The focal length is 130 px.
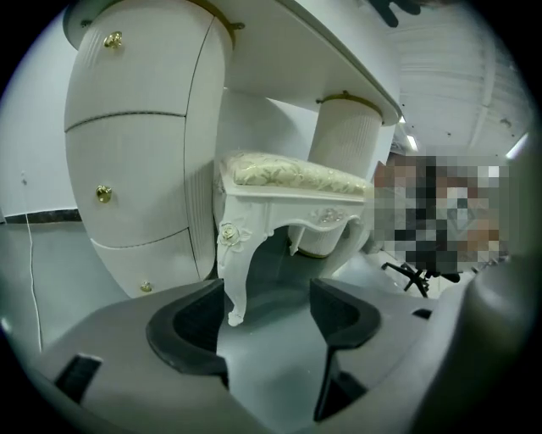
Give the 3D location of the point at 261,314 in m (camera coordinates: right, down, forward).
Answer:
(-0.039, 0.335, 0.380)

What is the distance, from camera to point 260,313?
0.383 metres

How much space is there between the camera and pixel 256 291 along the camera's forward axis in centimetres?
45.8

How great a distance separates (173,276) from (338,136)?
2.314ft

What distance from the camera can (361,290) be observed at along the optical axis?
0.063 m

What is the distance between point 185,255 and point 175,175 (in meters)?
0.208

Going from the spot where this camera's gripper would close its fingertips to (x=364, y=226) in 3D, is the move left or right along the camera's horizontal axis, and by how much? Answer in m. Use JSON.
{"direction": "right", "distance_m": 0.235}

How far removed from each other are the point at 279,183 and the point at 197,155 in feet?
0.777

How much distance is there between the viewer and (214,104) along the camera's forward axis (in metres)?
0.256

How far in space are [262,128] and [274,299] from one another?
33.24 inches

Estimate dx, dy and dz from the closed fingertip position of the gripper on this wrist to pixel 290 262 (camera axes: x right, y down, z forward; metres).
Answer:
(0.082, 0.178, 0.521)

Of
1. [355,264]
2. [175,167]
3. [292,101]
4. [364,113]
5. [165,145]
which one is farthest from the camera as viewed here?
[355,264]

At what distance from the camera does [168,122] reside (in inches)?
6.02

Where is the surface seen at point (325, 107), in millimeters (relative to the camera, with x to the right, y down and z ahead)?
(217, -450, 403)

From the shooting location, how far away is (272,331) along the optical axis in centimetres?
33.2

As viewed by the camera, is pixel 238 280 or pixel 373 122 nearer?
pixel 238 280

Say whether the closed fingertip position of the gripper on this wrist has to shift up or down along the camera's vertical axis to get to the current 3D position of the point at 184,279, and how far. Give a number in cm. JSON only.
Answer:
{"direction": "down", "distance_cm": 12.9}

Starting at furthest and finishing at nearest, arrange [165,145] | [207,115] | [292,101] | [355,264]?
[355,264] > [292,101] > [207,115] > [165,145]

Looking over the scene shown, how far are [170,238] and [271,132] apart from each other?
2.386 ft

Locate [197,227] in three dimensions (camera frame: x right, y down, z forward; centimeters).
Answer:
(-20.6, 2.8, 32.2)

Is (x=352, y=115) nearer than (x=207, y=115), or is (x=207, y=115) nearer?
(x=207, y=115)

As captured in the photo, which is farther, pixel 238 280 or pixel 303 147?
pixel 303 147

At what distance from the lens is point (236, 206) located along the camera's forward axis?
0.146m

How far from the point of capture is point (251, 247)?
173 mm

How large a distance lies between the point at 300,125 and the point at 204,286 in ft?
3.045

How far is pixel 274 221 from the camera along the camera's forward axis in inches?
6.58

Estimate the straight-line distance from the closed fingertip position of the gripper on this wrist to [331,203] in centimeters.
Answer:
14.3
